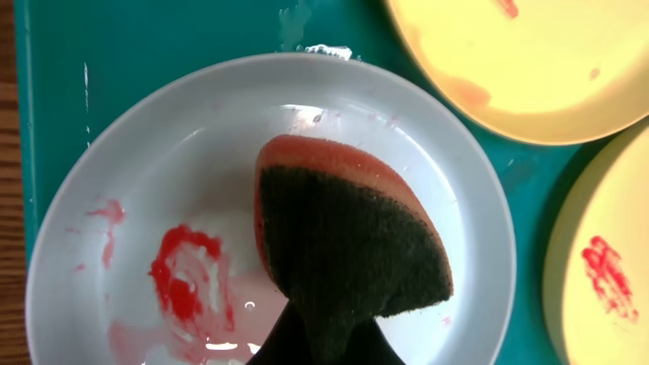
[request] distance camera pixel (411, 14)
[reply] Roughly 5.4 inches from the viewpoint.
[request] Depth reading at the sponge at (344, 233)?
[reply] Approximately 2.8 inches.
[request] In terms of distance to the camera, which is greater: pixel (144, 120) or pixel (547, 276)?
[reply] Pixel (547, 276) is the more distant one.
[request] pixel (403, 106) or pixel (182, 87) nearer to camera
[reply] Pixel (182, 87), it seems.
